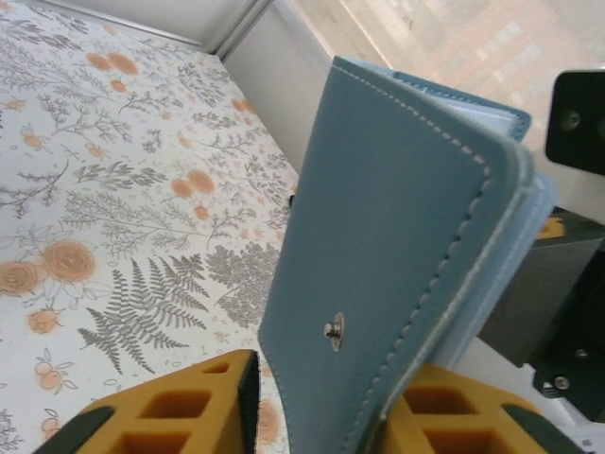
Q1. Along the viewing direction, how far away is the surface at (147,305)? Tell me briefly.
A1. Roughly 13.7 inches from the viewpoint.

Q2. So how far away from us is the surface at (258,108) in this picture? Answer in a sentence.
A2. I'd say 32.8 inches.

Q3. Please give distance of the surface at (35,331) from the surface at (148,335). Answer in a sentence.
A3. I get 3.4 inches.

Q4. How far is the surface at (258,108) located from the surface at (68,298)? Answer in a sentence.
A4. I'd say 24.9 inches.

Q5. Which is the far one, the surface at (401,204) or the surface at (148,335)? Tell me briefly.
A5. The surface at (148,335).

